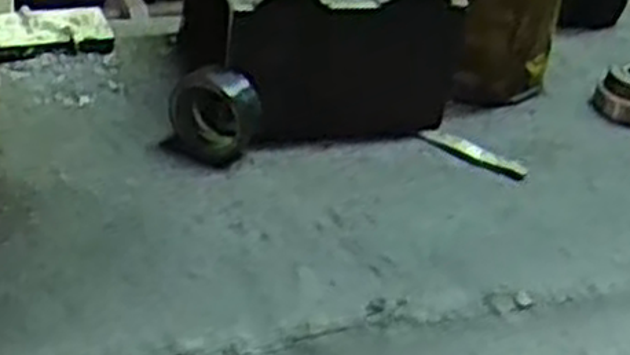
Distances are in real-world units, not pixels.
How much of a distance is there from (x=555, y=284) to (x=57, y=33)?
298mm

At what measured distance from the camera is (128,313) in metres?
0.434

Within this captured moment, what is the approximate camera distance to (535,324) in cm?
45.8

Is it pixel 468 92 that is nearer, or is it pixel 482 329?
pixel 482 329

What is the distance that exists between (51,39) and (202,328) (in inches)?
9.17

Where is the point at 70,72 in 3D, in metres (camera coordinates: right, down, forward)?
(-0.133, -0.057, 0.586)

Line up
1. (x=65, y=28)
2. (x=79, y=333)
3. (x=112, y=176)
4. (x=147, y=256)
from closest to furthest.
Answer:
(x=79, y=333)
(x=147, y=256)
(x=112, y=176)
(x=65, y=28)

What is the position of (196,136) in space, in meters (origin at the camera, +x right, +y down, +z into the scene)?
(-0.059, -0.020, 0.537)

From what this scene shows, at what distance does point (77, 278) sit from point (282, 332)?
0.088m

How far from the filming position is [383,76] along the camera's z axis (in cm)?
55.4

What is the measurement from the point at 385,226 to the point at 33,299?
0.161 metres

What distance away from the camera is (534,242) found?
50.8 centimetres

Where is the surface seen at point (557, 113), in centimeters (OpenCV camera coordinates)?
(13.4, -3.5, 61.3)

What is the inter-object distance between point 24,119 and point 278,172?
133 millimetres

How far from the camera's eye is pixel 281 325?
1.442 ft

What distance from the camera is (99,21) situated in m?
0.613

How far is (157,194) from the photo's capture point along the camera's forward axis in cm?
50.2

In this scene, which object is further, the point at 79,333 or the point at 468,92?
the point at 468,92

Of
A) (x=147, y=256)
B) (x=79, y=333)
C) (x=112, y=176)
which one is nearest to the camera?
(x=79, y=333)

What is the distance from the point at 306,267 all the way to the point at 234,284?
3.3 cm

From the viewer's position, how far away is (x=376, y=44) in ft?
1.783

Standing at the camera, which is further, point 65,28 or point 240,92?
point 65,28

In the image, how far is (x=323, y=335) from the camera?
437 mm
